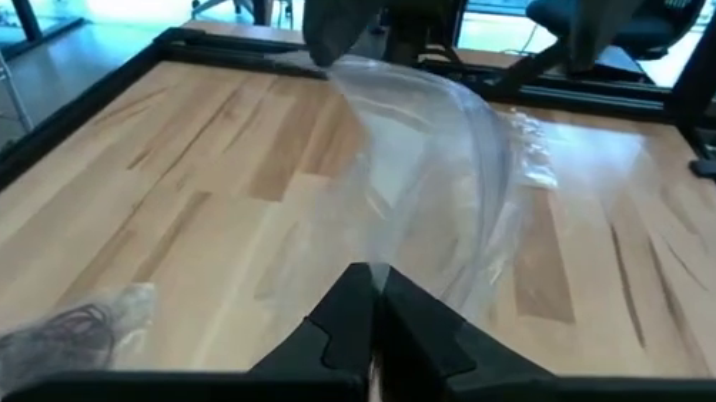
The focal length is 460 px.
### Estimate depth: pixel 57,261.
372 millimeters.

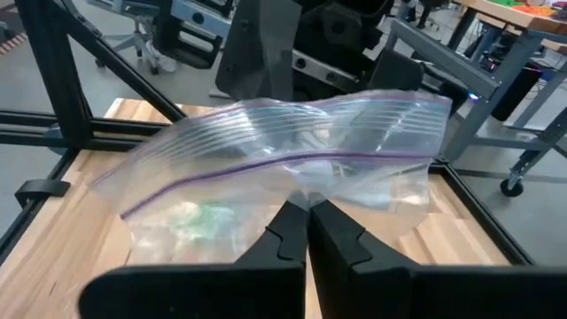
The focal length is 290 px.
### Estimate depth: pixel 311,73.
167 millimeters.

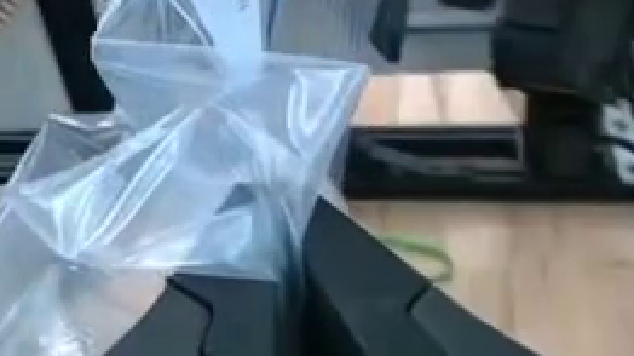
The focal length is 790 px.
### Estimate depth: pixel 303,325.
90 millimeters.

